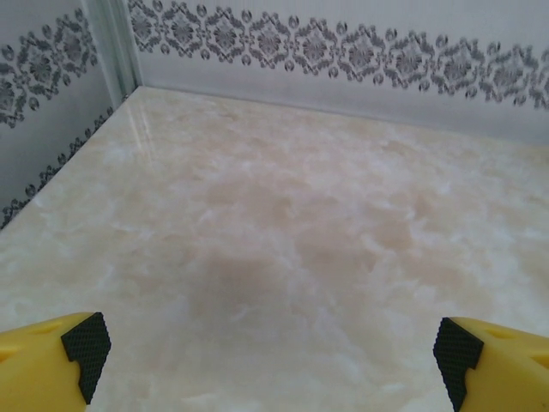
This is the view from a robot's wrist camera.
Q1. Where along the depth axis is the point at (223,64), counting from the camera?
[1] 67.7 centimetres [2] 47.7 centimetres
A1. [2]

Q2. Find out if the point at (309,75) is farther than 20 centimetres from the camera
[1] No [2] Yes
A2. [2]

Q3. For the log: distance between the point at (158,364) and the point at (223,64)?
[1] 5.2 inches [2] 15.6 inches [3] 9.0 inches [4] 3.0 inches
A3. [2]

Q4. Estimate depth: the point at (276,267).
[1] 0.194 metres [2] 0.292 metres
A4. [2]

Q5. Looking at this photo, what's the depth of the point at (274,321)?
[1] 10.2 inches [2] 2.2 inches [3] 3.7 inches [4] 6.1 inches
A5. [1]

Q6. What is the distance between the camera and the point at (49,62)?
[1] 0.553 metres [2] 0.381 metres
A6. [2]

